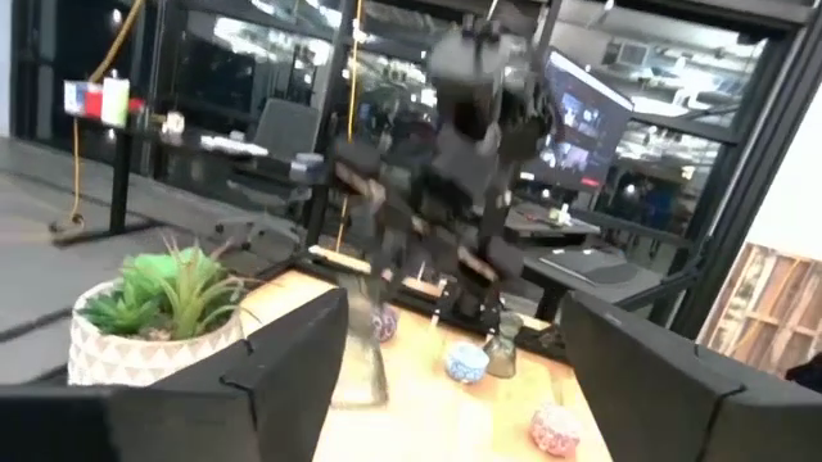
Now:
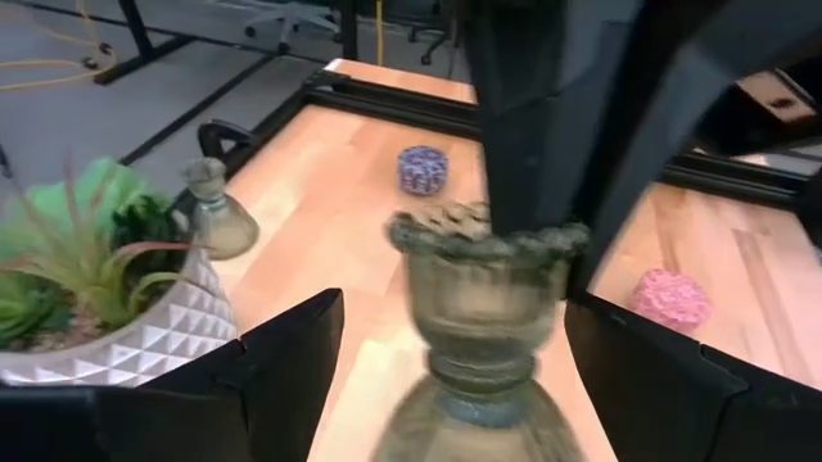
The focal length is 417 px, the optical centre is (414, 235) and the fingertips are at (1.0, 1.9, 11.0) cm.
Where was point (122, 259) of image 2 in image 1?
[208, 295]
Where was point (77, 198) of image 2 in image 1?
[182, 261]
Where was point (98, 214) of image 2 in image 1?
[194, 271]
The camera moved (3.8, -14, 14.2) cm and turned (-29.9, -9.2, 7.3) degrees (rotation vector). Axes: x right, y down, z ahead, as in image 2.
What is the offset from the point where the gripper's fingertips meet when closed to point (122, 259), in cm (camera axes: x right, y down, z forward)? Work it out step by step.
Match in image 1: (208, 295)
Lens distortion: small
Corrected for the turn = (208, 295) rotated by (29.9, 9.2, -7.3) degrees = (274, 95)
Shift in y = 95 - 259 = -164 px
Pixels from centre = 95 - 235 = -140 px
Depth = (focal length * move down - pixels from centre * move ahead) / shift = (417 * (-14) - (-140) * 14.2) / (-164) = (-5838 - (-1988)) / (-164) = -3850 / (-164) = 23.5 cm
Right of the camera ~ -16.7 cm
Down from the camera ~ 1.4 cm
From the fingertips = (right, down, depth) - fingertips = (-16.7, 1.4, 23.5) - (1.0, 1.9, 11.0) = (-17.7, -0.5, 12.5) cm
Would closing now pinch that exact spot? no
